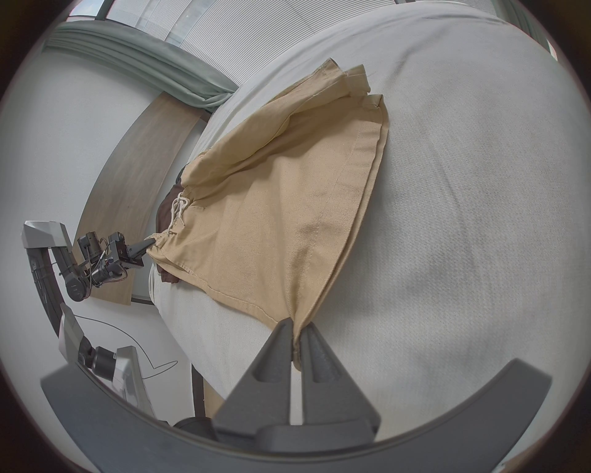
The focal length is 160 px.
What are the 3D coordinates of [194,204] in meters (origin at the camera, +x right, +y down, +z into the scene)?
(-0.223, -0.071, 0.315)

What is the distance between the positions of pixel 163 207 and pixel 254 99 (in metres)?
0.486

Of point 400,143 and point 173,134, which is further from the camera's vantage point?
point 173,134

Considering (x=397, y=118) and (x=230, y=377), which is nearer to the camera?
(x=397, y=118)

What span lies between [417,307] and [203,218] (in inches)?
12.96

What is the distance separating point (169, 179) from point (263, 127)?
41.21 inches

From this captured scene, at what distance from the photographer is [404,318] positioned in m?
0.079

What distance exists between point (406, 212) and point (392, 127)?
0.283 feet

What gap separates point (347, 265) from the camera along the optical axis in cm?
11.3

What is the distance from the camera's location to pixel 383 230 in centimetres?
10.4

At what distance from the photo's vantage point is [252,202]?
0.191 m

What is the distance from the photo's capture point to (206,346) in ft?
0.653

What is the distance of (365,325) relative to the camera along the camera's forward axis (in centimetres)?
9.3

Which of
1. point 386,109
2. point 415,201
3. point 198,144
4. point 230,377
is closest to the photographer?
point 415,201

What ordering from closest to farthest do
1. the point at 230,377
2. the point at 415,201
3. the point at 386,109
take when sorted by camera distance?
the point at 415,201, the point at 386,109, the point at 230,377

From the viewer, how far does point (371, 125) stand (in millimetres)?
118

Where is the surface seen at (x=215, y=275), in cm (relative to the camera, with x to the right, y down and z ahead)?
(-10.4, 5.1, 19.4)

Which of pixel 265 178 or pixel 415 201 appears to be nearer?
pixel 415 201

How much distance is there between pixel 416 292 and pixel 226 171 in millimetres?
290

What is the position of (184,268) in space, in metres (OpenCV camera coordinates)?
(-0.194, 0.056, 0.244)

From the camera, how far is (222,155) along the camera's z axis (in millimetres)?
212

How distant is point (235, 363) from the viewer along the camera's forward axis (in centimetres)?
15.3

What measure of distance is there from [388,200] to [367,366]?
0.117m
